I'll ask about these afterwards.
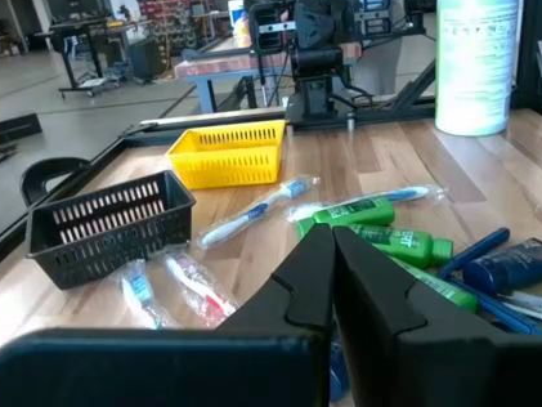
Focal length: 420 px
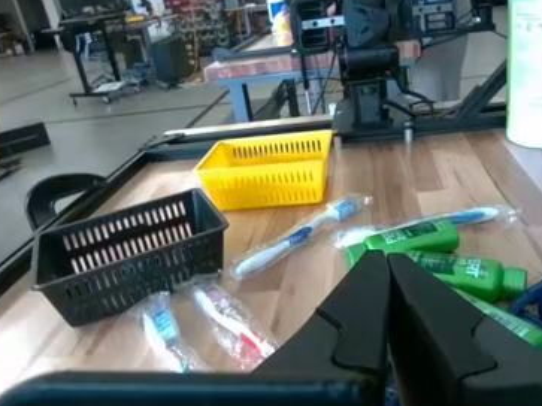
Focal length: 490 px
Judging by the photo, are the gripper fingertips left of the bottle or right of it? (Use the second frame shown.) Left.
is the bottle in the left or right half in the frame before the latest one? Right.
